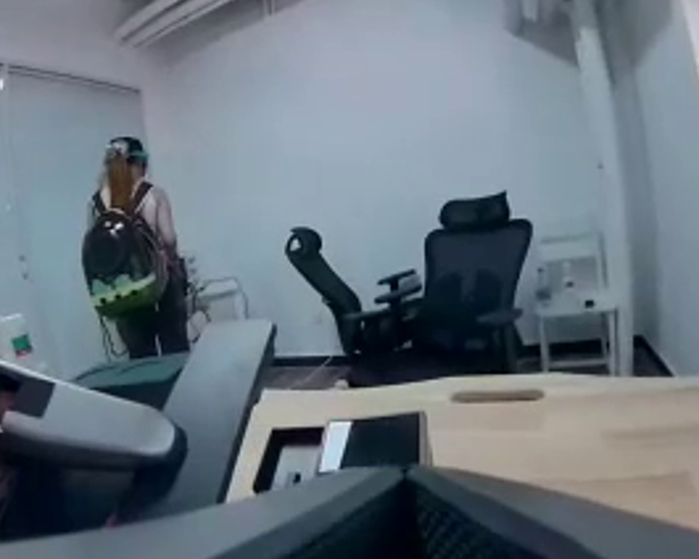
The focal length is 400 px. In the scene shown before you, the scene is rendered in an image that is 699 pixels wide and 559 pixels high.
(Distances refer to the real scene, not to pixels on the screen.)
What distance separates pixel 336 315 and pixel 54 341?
68.12 inches

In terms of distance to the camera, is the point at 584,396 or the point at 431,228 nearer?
the point at 584,396

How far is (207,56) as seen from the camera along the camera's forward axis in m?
2.728

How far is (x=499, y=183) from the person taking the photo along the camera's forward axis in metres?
2.073

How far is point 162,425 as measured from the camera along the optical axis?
167mm

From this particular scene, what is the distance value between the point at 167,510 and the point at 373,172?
7.693 feet

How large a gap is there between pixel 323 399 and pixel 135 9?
351.1 cm

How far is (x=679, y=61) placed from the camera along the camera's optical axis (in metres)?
0.914

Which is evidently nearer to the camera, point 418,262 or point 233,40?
point 418,262

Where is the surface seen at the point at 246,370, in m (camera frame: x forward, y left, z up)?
(0.215, 0.057, -0.049)

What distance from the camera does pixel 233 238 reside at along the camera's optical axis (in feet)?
9.361

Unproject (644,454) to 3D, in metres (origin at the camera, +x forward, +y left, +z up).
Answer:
(0.267, -0.246, -0.152)

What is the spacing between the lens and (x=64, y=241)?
227.0 cm

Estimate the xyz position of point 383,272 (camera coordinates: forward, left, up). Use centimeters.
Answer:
(245.1, -21.0, 4.1)

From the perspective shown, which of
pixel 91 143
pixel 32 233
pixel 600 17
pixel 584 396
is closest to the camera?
pixel 584 396

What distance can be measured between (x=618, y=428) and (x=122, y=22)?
3661 mm

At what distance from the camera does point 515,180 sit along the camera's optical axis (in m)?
2.033

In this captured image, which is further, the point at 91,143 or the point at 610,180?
the point at 91,143

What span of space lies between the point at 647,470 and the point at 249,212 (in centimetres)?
275.6

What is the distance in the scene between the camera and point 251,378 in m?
0.211

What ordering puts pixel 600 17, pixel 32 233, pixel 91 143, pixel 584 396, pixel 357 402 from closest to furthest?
pixel 584 396, pixel 357 402, pixel 600 17, pixel 32 233, pixel 91 143

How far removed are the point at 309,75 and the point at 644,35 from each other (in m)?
1.932

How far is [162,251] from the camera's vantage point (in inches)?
62.64
